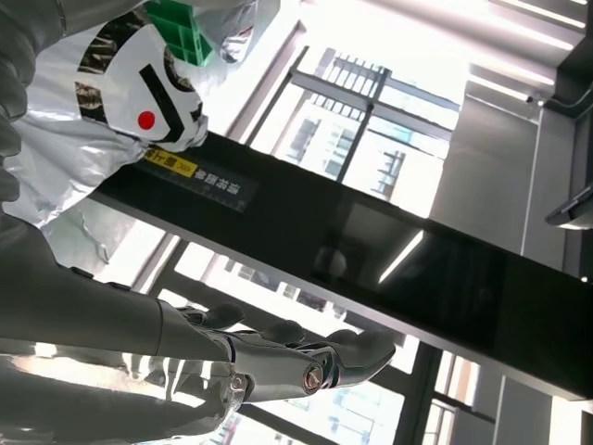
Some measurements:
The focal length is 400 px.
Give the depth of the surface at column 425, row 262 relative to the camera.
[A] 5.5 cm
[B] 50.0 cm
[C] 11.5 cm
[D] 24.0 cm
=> [B] 50.0 cm
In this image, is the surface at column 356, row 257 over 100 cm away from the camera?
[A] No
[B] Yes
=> [A] No
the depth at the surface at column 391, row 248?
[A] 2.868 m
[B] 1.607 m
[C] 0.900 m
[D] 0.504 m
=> [D] 0.504 m
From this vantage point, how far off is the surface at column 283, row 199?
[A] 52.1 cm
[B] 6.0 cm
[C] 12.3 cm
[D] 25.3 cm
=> [A] 52.1 cm
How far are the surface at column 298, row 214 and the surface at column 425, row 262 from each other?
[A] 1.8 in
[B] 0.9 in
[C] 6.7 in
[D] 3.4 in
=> [C] 6.7 in
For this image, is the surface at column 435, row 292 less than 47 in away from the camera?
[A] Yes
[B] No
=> [A] Yes
